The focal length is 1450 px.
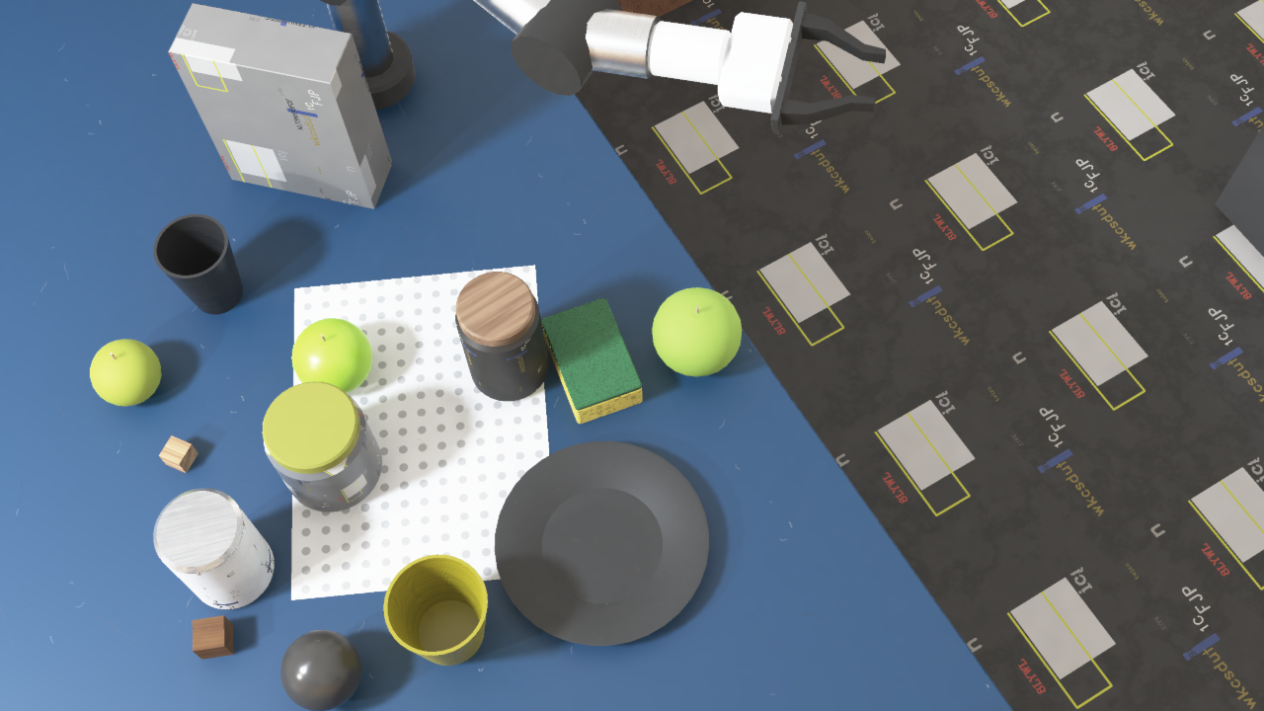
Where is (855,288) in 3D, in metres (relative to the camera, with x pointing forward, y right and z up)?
(2.092, 0.323, 0.096)

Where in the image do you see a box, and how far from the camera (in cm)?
[283,104], 131.6 cm

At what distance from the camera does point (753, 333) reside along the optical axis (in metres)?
2.06

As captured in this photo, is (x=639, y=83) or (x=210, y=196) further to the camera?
(x=639, y=83)

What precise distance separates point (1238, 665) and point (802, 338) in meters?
0.71

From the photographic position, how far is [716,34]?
1104 mm

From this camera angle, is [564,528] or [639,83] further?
[639,83]

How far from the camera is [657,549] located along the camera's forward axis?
1278 mm

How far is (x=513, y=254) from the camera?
142.2cm

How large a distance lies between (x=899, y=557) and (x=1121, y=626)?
727mm

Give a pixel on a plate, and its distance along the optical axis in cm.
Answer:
(601, 543), 128.2 cm

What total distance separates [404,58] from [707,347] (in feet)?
1.52

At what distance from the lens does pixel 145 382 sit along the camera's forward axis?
1327 millimetres

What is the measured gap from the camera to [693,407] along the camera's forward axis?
52.88 inches

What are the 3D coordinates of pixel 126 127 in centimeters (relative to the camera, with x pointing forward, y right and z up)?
(150.4, -52.4, 23.6)

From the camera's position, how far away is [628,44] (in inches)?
43.68

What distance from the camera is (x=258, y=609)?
126.9 centimetres

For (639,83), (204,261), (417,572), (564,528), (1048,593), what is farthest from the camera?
(639,83)

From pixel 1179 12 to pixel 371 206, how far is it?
1.47 metres
